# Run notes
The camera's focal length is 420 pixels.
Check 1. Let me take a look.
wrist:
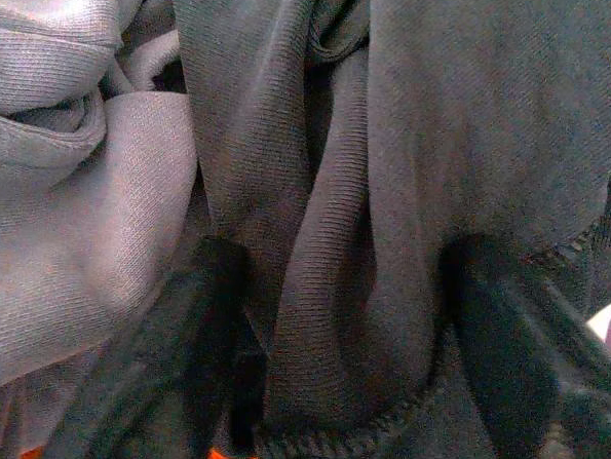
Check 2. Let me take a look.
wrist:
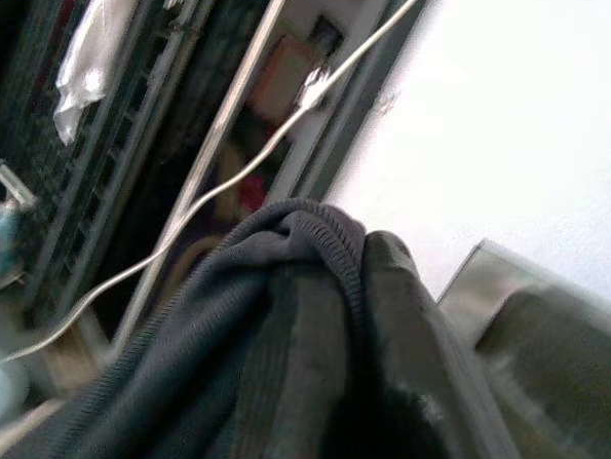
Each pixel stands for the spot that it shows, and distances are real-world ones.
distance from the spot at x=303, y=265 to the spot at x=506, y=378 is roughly 34.9 centimeters
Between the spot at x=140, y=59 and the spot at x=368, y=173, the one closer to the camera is the spot at x=368, y=173.
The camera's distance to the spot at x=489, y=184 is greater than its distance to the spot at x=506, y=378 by 19.8 centimeters.
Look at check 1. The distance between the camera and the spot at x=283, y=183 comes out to 9.0 centimeters.
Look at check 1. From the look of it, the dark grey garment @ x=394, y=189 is 7.7 centimeters from the camera.
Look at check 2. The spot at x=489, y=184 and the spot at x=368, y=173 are 20.0 centimeters apart.
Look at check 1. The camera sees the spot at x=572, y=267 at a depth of 9.8 centimeters.
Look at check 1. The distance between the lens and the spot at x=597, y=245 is 10.7 centimeters.
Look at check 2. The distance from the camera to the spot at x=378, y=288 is 7.0 centimeters.
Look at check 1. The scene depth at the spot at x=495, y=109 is 9.0 centimeters.
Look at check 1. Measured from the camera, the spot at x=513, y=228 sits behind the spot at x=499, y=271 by 2.3 centimeters.
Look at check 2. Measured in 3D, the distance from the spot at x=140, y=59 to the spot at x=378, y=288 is 132.2 centimeters.
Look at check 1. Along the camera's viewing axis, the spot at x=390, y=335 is 8.1 centimeters out.
